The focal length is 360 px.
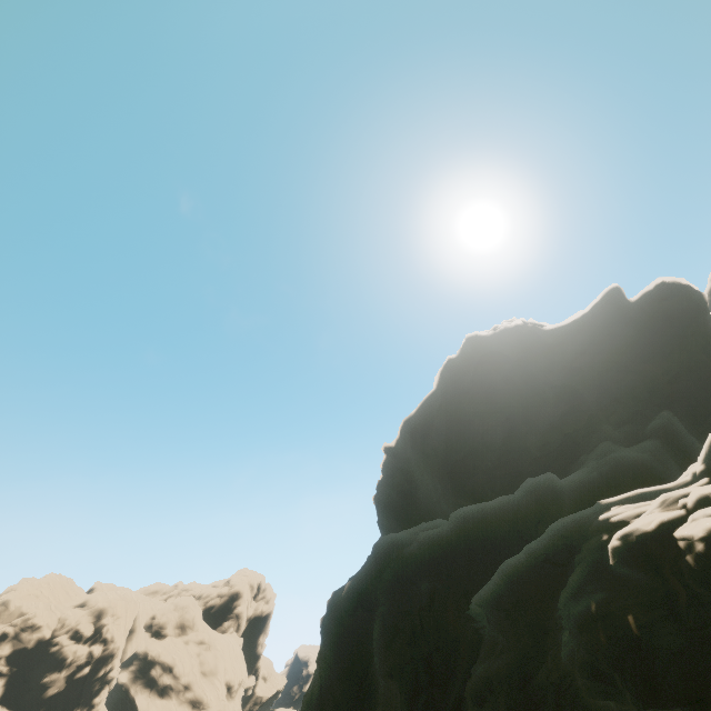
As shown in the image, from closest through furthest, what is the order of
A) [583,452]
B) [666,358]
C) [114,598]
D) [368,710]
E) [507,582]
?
[507,582], [368,710], [583,452], [666,358], [114,598]

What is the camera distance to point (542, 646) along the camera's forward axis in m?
14.5

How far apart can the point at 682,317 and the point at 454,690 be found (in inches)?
1570

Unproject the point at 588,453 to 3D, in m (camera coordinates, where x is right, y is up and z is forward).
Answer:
(20.07, -8.48, 30.66)

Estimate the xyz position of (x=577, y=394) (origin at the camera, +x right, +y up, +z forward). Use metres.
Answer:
(23.15, -4.12, 37.12)

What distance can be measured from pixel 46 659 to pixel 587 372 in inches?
3788

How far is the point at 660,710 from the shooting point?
9516mm

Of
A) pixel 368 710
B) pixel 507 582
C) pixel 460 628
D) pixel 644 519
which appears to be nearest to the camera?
pixel 644 519

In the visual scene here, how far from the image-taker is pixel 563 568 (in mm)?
15117

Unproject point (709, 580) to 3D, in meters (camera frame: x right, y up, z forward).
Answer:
(9.56, -6.08, 9.61)

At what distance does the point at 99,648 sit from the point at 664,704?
88436mm

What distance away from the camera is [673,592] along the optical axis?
10.5 m

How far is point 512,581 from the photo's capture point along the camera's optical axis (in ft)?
51.9

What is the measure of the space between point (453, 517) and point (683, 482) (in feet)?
43.4

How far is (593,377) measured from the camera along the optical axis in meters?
38.4

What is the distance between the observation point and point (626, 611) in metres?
10.8

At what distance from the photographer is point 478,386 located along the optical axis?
133 feet

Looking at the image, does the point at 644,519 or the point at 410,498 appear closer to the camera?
the point at 644,519

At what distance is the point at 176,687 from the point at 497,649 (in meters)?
95.8

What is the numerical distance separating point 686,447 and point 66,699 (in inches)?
3696

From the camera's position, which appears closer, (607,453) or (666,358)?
(607,453)

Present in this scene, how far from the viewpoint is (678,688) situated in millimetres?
8766
